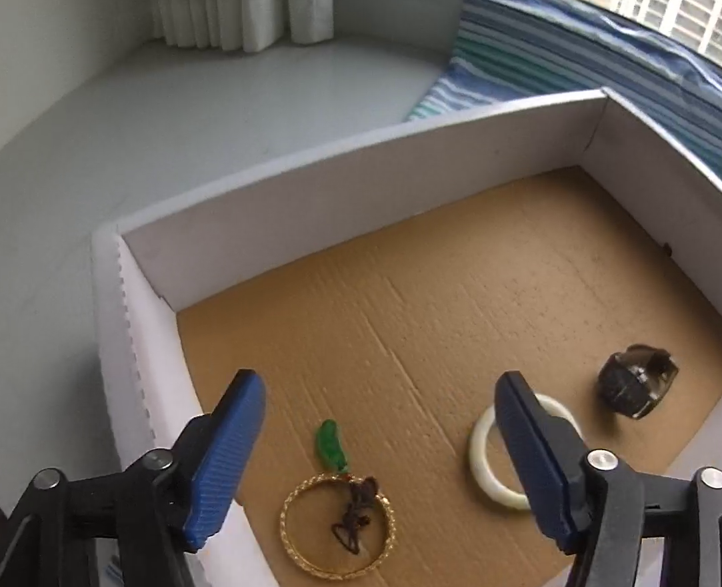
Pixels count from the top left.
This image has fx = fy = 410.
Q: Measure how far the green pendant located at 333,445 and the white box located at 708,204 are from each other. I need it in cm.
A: 37.3 centimeters
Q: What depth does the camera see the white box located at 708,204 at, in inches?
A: 10.6 inches
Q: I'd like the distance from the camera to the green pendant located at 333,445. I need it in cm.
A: 23.7 centimeters
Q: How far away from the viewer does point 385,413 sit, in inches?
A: 9.9 inches
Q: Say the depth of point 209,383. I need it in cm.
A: 25.9 centimeters
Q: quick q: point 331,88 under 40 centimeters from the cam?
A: Nope
